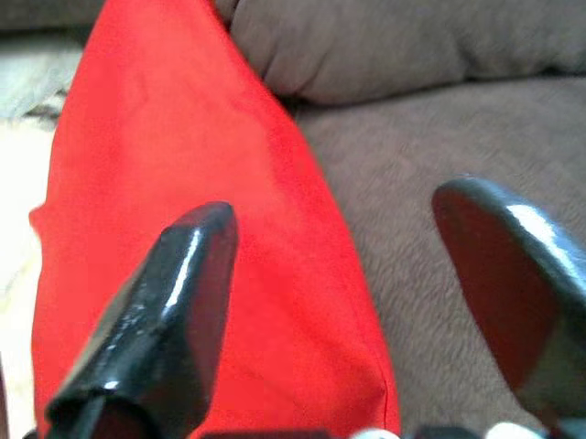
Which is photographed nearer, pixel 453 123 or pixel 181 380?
pixel 181 380

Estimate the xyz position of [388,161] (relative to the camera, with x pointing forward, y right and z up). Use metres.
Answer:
(0.228, 0.059, 0.035)

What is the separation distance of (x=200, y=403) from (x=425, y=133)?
218 millimetres

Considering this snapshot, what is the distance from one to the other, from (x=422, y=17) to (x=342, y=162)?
96mm

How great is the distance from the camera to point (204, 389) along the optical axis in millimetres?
68

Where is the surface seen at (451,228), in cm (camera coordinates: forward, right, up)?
(9.5, 4.1, -0.3)

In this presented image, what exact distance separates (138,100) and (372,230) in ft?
0.55

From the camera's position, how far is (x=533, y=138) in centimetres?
23.3

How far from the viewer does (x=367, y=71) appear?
22.7cm

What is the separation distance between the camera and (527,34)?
9.00 inches

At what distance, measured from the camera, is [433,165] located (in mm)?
224

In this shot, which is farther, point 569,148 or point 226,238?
point 569,148

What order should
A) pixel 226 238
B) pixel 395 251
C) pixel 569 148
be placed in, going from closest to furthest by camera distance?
pixel 226 238 → pixel 395 251 → pixel 569 148

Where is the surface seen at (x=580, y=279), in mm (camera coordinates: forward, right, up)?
(59, 46, -10)

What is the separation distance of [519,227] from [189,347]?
64 mm

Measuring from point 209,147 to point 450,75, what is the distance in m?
0.16

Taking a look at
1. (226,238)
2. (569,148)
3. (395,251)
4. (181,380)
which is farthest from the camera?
(569,148)

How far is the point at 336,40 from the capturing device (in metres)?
0.21

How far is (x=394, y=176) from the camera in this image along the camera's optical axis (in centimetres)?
22.1

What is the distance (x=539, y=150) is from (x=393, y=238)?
11.7cm

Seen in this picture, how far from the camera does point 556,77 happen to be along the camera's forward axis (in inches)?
10.17

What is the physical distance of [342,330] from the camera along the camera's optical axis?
0.16 metres

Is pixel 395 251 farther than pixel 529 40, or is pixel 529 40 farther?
pixel 529 40
